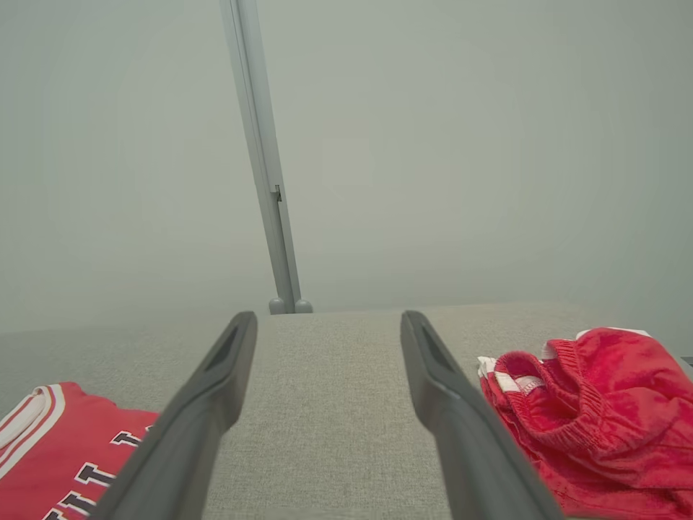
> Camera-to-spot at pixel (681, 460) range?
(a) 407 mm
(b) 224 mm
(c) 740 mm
b
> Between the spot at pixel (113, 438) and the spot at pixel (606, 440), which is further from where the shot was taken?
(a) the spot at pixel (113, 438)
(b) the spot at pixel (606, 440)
a
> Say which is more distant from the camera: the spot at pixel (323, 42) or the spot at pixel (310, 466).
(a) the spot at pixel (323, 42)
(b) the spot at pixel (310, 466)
a
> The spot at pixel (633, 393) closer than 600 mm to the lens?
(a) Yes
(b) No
a
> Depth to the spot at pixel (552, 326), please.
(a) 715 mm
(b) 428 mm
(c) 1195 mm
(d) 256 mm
b
